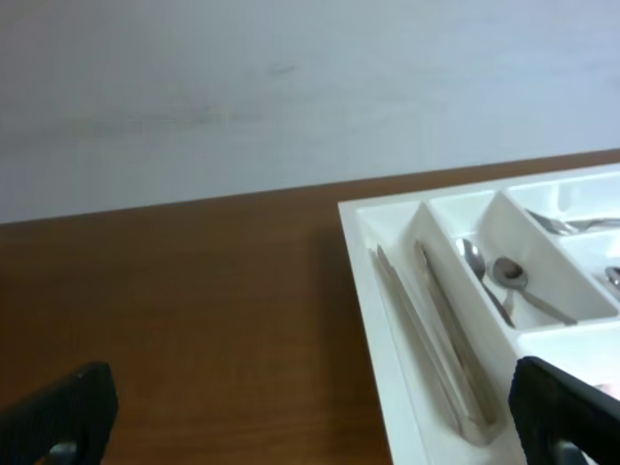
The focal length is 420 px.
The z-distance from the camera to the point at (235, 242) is 52cm.
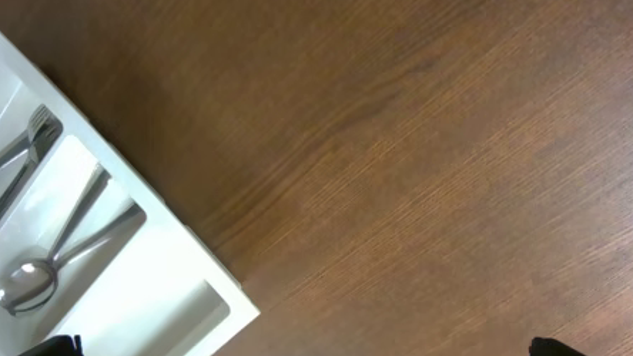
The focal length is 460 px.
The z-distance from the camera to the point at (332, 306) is 40cm.
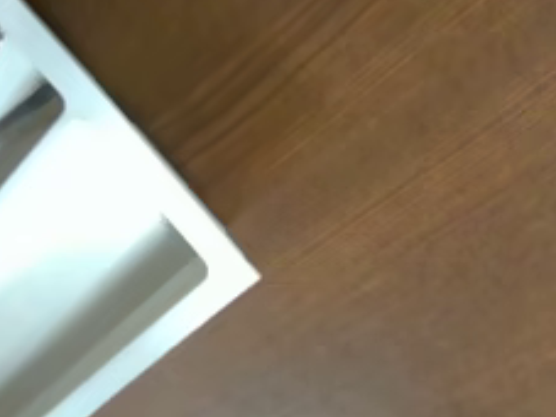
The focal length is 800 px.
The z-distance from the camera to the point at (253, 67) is 38cm.
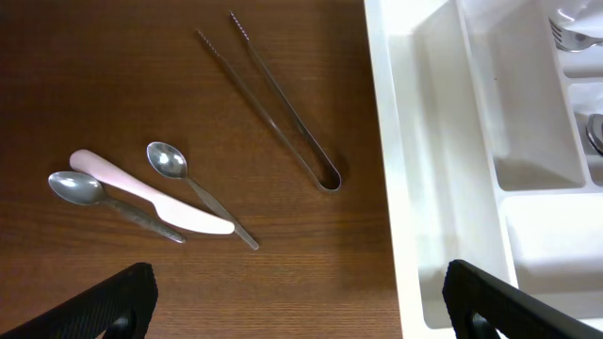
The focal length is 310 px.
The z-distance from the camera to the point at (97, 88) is 32cm.
